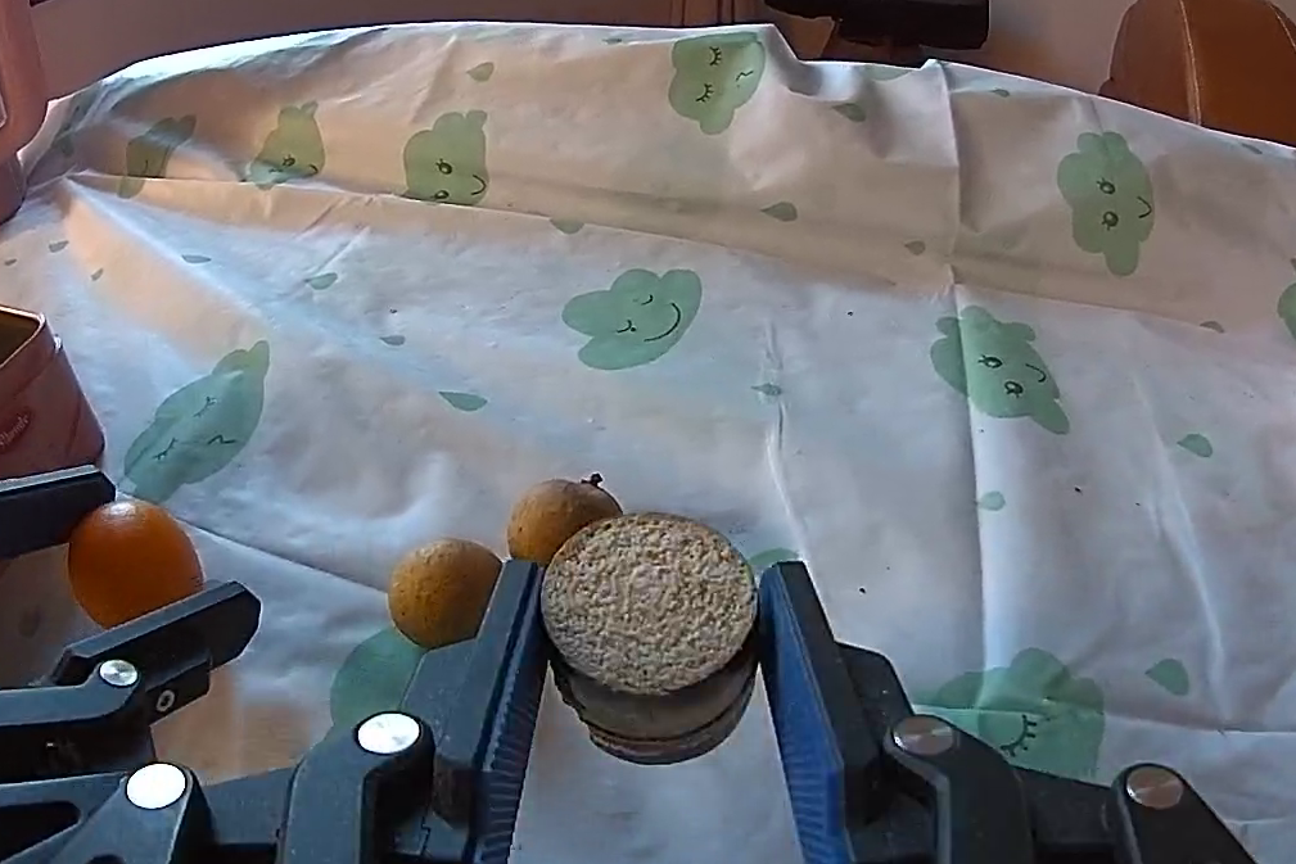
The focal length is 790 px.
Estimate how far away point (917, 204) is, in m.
0.291
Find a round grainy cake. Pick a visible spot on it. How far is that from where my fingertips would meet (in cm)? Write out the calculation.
Where the fingertips would meet: pixel (653, 596), depth ≈ 12.9 cm
Round grainy cake: pixel (641, 597), depth ≈ 11.0 cm
Forward = object depth − fingertip depth = 11.0 − 12.9 = -1.9 cm
Right of the fingertips ≈ -0.2 cm
Down from the fingertips ≈ -0.5 cm
Straight-line distance = √(forward² + right² + down²) = √((-1.9)² + (-0.2)² + (-0.5)²) = 2.0 cm
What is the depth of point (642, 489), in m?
0.203
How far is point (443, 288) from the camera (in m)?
0.283
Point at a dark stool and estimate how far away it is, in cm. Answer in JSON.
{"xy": [884, 12], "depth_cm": 168.3}
